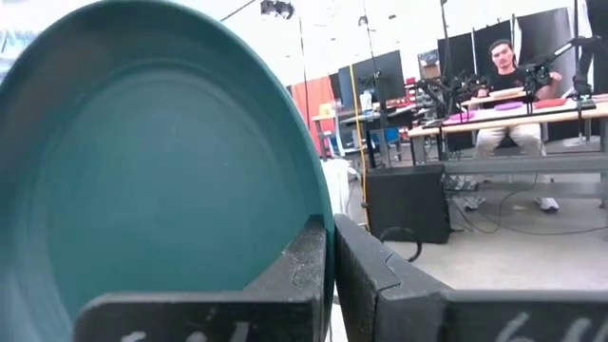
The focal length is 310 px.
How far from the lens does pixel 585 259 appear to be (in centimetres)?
184.3

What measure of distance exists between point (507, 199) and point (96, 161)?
3.304 metres

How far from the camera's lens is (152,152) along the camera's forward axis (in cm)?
14.1

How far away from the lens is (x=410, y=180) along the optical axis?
2283 mm

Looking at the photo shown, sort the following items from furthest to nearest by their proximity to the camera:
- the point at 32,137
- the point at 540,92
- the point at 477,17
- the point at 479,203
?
the point at 477,17 > the point at 479,203 > the point at 540,92 > the point at 32,137

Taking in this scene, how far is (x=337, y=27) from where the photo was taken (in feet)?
13.828

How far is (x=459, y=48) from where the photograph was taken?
3766 millimetres

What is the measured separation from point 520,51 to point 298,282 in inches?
184.00

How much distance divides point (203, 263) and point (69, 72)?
0.347 ft

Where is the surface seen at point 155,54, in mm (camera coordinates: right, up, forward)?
(-64, 52, 135)

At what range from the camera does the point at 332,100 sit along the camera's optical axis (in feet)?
13.505

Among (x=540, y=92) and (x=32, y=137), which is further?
(x=540, y=92)

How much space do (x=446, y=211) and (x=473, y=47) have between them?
247.9 centimetres

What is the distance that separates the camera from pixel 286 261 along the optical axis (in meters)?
0.070

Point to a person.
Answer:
(507, 66)

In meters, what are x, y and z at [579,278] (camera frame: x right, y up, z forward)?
(1.551, -0.589, 1.699)

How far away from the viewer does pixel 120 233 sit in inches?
5.71

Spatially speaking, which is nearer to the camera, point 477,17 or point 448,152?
point 448,152
